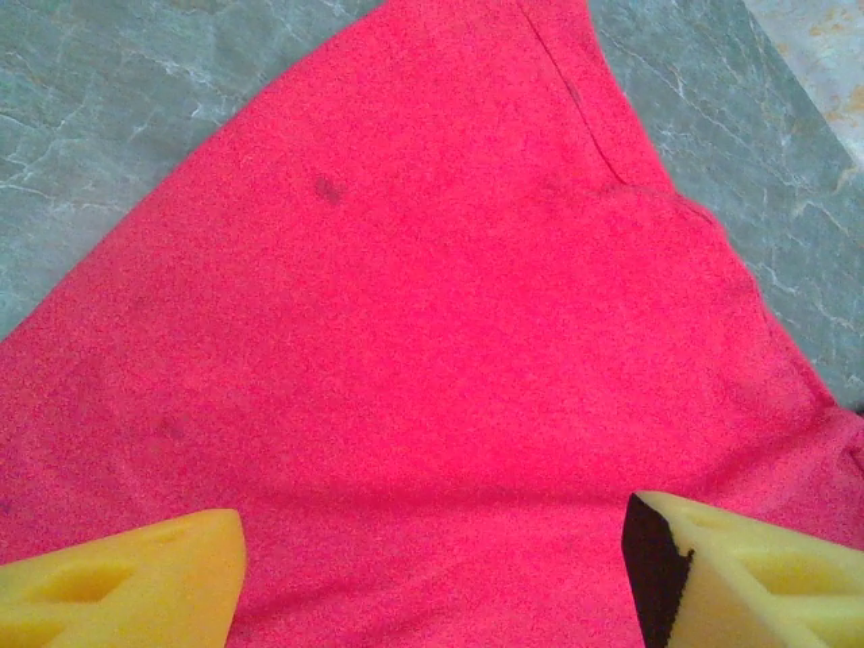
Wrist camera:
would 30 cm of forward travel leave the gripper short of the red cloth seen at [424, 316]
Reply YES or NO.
NO
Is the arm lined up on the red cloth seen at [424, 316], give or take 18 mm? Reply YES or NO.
NO
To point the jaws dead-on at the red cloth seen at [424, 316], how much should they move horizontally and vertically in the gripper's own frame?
left by 0.4 cm and down by 2.9 cm
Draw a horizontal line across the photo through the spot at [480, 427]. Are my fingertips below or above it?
below
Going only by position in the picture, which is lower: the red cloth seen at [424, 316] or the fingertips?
the fingertips
